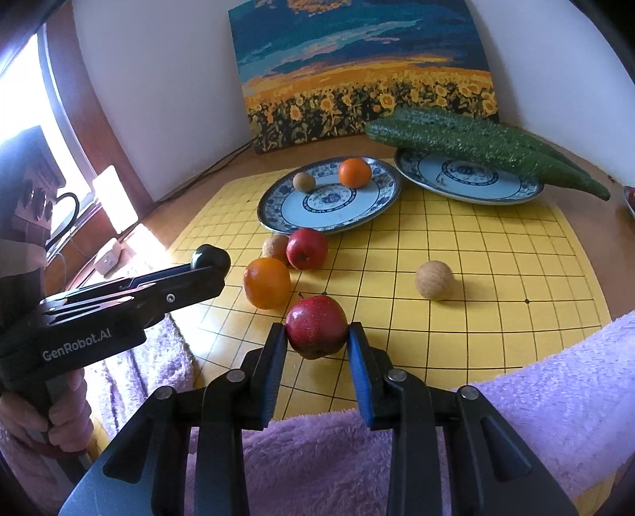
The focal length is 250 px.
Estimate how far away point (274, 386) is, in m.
0.083
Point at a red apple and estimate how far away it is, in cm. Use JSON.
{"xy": [316, 332], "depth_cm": 10.7}
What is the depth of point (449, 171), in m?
0.226
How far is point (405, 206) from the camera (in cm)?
21.1
